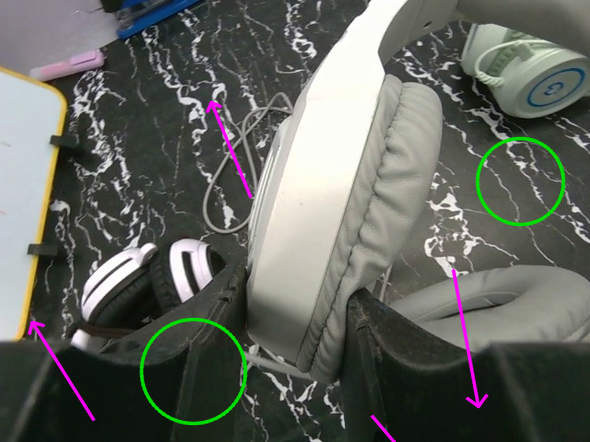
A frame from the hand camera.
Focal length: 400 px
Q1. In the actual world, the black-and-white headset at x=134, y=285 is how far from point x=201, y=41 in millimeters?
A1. 381 mm

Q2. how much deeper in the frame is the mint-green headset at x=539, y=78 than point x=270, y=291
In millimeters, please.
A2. 263 mm

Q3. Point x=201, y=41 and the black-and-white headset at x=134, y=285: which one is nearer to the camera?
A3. the black-and-white headset at x=134, y=285

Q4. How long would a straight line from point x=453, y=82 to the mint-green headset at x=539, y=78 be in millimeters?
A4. 113 mm

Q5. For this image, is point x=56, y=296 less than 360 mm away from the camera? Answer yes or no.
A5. no

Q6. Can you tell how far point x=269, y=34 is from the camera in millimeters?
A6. 555 mm

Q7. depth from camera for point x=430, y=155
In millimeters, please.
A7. 115 mm

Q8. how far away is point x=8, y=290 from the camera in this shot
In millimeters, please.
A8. 449 mm

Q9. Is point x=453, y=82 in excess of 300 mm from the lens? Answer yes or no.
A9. yes

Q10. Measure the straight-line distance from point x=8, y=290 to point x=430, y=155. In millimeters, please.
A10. 504 mm

